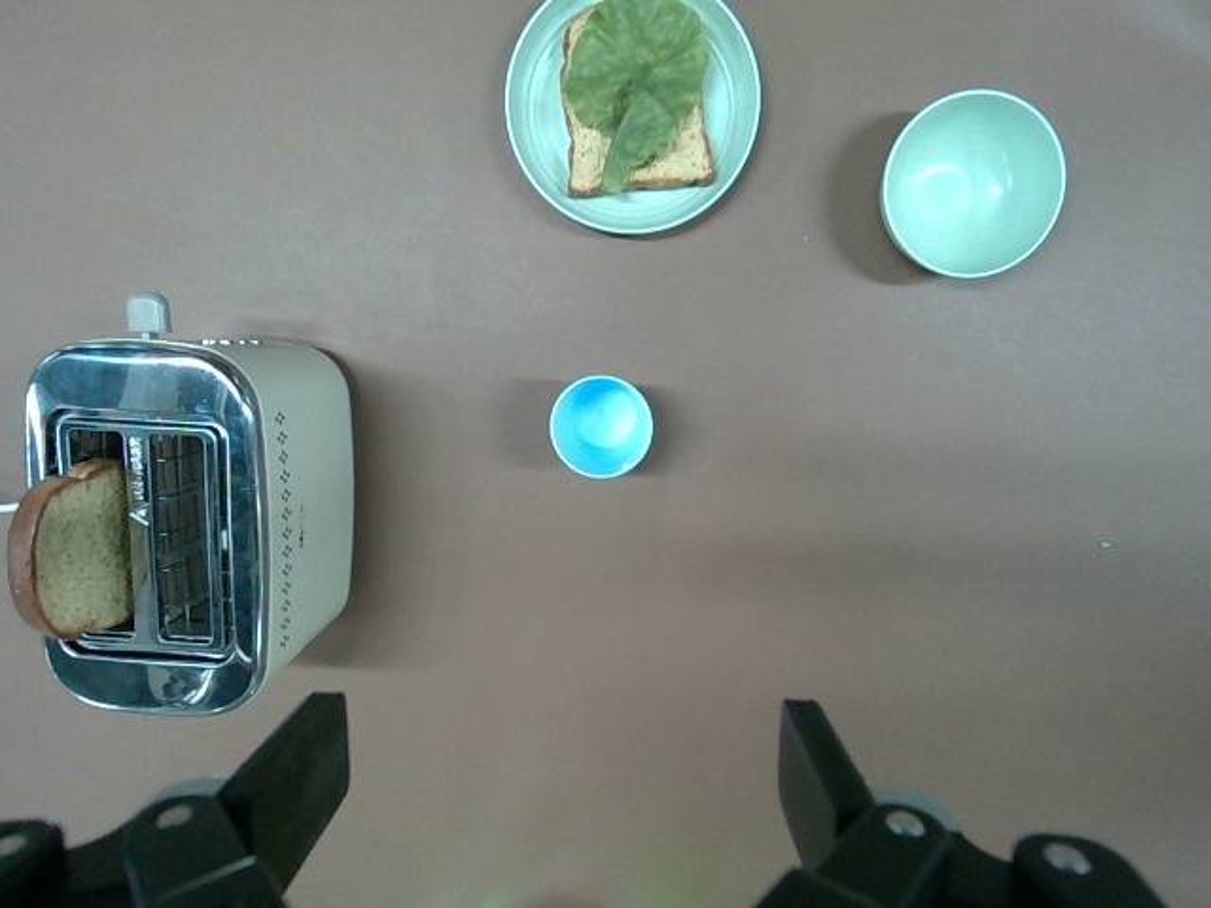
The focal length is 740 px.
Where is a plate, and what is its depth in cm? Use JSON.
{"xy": [536, 123], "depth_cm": 58.4}
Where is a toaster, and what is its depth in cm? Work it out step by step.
Position in the image: (229, 430)
Edge pixels: (185, 343), (199, 712)
Size in pixels = √((199 − 185)² + (712 − 343)²) = 369 px
Physical size ≈ 25.2 cm
Distance = focal length × physical size ÷ size in pixels = 740 × 25.2 ÷ 369 = 50.5 cm
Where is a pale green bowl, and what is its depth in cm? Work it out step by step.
Position in the image: (973, 174)
Edge pixels: (973, 91), (973, 277)
Size in pixels = 277 − 91 = 186 px
Physical size ≈ 13.5 cm
Distance = focal length × physical size ÷ size in pixels = 740 × 13.5 ÷ 186 = 53.7 cm
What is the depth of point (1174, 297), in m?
0.606
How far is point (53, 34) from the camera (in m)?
0.591
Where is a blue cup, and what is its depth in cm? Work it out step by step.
Position in the image: (598, 415)
Edge pixels: (601, 375), (601, 477)
Size in pixels = 477 − 375 = 102 px
Physical size ≈ 8.3 cm
Distance = focal length × physical size ÷ size in pixels = 740 × 8.3 ÷ 102 = 60.2 cm
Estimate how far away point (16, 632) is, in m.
0.676
